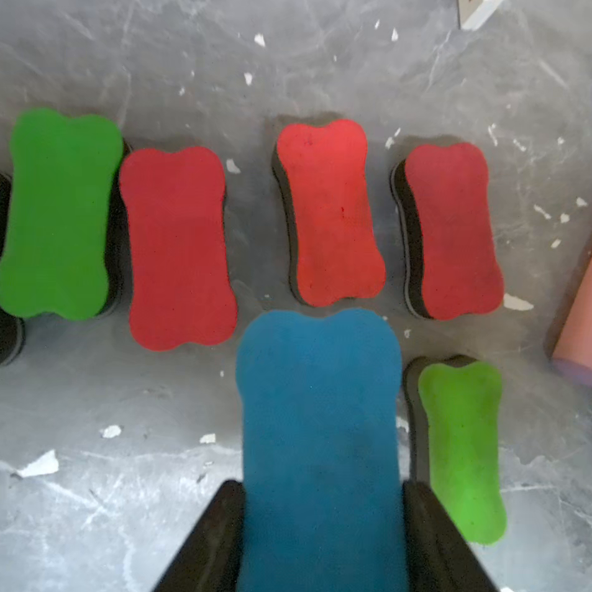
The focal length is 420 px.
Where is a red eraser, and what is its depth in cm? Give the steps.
Position in the image: (171, 186)
Opposite edges: (170, 153), (185, 342)
Span in the image = √((185 - 170)² + (342 - 153)²) = 190 px
Real span ≈ 6.8 cm
Distance = focal length × real span / span in the image = 420 × 6.8 / 190 = 15.0 cm
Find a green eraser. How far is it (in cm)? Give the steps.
Position in the image: (68, 152)
Opposite edges: (50, 312), (68, 118)
Span in the image = √((68 - 50)² + (312 - 118)²) = 195 px
Real span ≈ 6.8 cm
Distance = focal length × real span / span in the image = 420 × 6.8 / 195 = 14.6 cm
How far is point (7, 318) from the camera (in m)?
0.152
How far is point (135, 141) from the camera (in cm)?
17.7
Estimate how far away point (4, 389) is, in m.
0.162
